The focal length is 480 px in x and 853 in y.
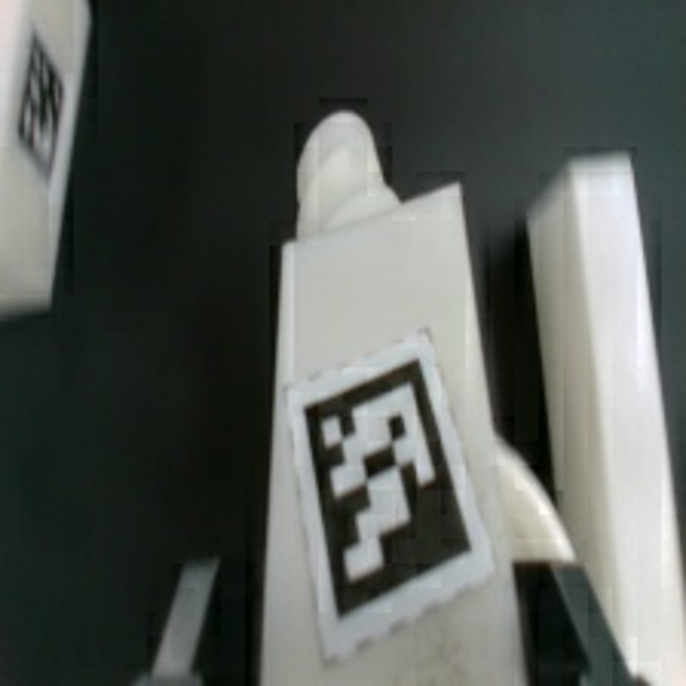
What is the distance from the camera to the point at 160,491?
0.157m

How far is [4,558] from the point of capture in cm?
15.0

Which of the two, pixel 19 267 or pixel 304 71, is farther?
pixel 304 71

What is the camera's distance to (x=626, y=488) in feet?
0.469

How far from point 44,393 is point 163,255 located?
4.4cm

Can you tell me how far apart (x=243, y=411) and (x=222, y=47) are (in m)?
0.075

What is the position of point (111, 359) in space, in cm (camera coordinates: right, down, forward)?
(-7.8, 0.4, 16.0)

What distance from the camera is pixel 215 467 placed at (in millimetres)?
160

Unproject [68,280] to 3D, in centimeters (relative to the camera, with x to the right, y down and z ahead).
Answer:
(-9.2, -1.1, 16.1)

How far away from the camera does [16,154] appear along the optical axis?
0.454ft

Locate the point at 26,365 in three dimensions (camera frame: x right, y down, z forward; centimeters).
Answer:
(-10.4, 0.5, 15.7)

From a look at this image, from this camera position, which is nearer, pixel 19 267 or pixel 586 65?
pixel 19 267

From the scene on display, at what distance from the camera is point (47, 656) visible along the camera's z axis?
14.9 cm

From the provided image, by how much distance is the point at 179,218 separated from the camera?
16.7cm

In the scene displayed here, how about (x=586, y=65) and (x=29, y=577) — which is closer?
(x=29, y=577)

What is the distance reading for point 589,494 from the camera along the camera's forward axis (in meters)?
0.152

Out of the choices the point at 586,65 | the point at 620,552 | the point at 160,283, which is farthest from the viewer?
the point at 586,65

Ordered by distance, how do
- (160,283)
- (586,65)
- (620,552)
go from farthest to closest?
(586,65) > (160,283) > (620,552)

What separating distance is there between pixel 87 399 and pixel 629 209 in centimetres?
17.6

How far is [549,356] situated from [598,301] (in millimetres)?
25

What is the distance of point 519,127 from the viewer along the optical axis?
185 millimetres

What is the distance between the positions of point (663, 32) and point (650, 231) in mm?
50

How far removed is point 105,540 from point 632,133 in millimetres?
209
